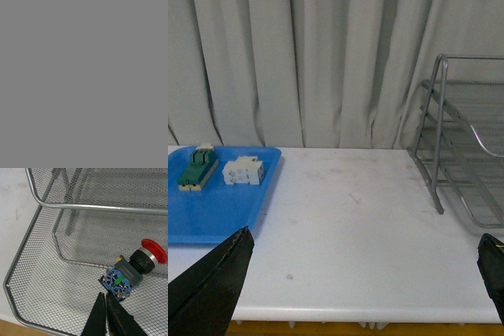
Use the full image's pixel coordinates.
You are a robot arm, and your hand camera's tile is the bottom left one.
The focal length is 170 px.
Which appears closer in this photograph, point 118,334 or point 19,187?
point 118,334

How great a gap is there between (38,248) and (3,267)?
0.570 ft

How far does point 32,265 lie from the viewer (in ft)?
0.75

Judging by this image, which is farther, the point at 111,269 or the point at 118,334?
the point at 111,269

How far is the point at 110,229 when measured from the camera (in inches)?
14.02

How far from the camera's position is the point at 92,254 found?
33.5 cm

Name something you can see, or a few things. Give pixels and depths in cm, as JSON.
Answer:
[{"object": "button", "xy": [134, 270], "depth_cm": 18.3}]

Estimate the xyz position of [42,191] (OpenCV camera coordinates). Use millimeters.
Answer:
(-54, -80, 222)

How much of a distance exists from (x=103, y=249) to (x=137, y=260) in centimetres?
14.7

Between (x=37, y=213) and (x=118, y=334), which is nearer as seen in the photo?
(x=118, y=334)

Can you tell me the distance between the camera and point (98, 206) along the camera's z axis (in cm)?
19.1

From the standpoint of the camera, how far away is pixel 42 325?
18.5cm

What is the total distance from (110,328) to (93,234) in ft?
0.93

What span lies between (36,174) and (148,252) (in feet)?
0.55

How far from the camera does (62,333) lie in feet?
0.58

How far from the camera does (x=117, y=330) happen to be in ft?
0.23

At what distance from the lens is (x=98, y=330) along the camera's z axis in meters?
0.07

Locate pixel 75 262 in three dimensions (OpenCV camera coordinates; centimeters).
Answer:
(-1.6, 2.0, 31.8)
